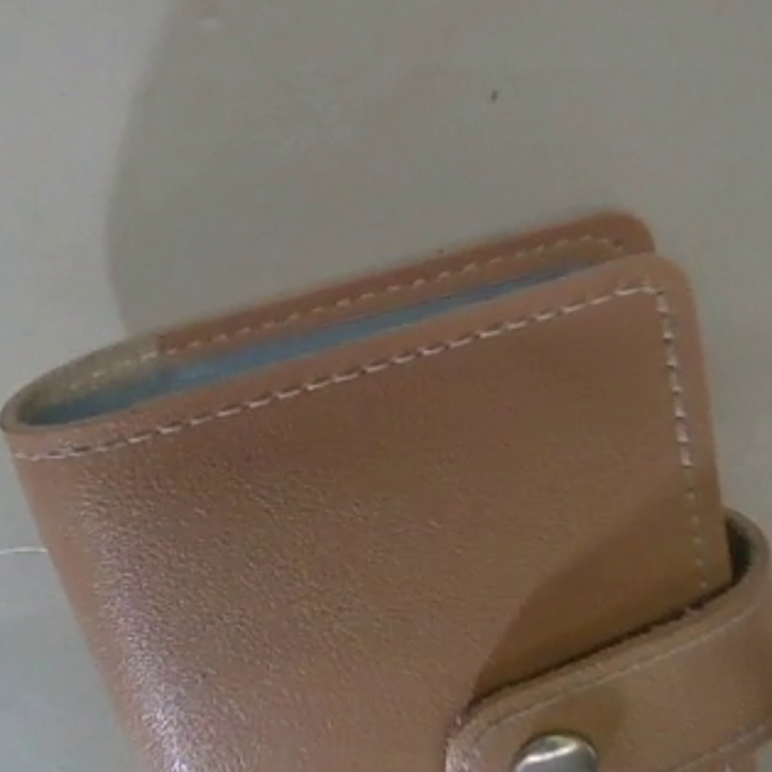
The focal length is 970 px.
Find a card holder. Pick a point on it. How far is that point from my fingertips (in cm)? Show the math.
Where the fingertips would meet: at (350, 697), depth ≈ 9.4 cm
Card holder: at (427, 611), depth ≈ 10.2 cm
Ahead = object depth − fingertip depth = 10.2 − 9.4 = 0.8 cm
Right of the fingertips ≈ 0.8 cm
Down from the fingertips ≈ -0.6 cm
Total distance = √(ahead² + right² + down²) = √(0.8² + 0.8² + (-0.6)²) = 1.3 cm
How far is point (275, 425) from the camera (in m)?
0.096
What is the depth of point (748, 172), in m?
0.113
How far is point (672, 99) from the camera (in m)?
0.110
